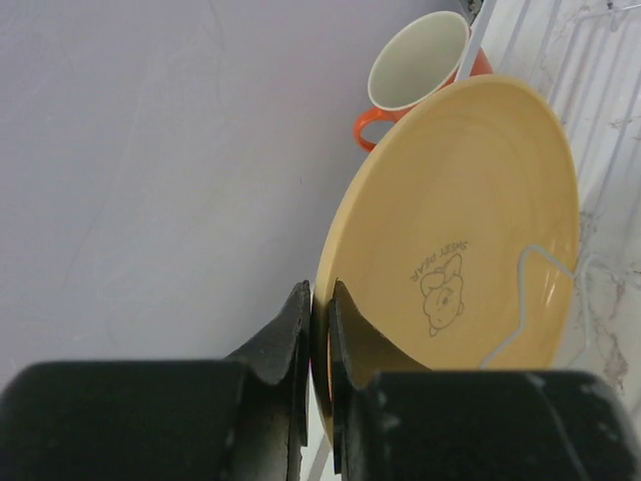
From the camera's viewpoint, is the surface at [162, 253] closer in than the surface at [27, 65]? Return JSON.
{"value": false}
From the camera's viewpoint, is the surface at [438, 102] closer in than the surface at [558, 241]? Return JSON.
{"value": true}
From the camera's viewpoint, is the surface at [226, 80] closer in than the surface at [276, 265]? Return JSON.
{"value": true}
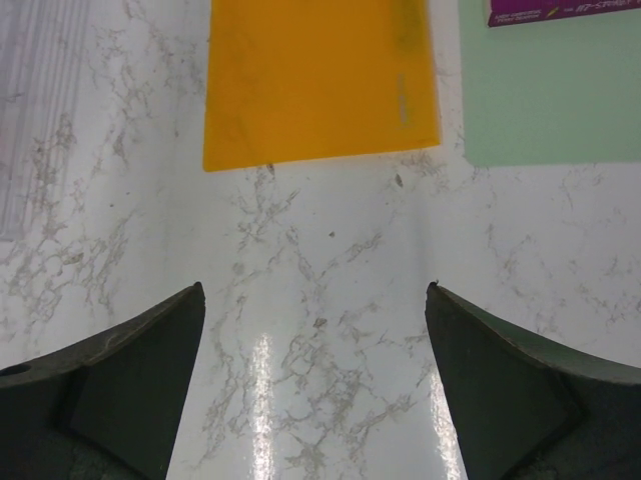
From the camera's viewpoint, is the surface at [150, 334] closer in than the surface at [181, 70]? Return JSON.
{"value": true}
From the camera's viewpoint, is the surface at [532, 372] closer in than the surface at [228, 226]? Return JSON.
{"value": true}
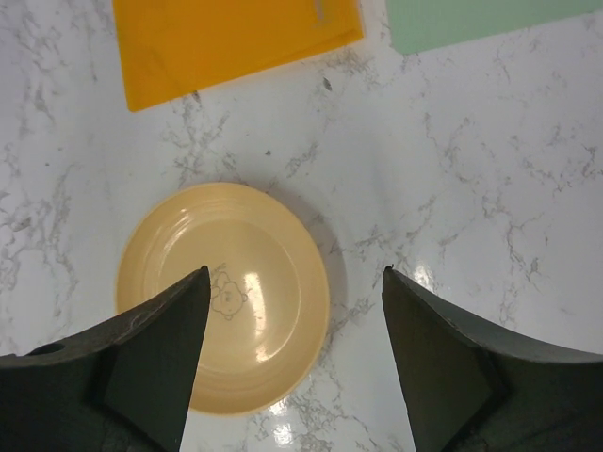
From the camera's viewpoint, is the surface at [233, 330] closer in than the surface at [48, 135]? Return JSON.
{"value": true}
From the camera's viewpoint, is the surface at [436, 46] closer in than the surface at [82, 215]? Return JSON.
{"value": true}
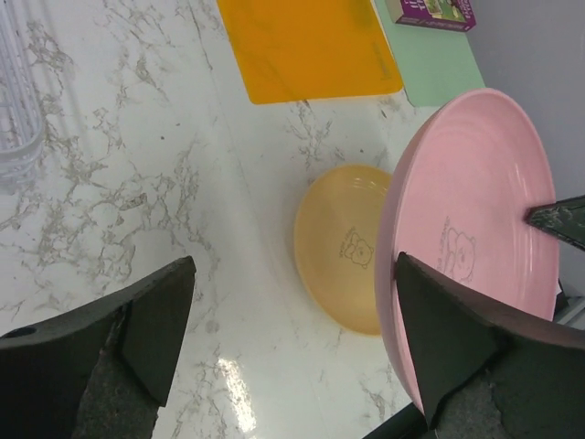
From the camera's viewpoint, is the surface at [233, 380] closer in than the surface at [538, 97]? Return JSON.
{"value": true}
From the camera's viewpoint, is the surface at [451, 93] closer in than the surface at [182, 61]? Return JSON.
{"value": false}
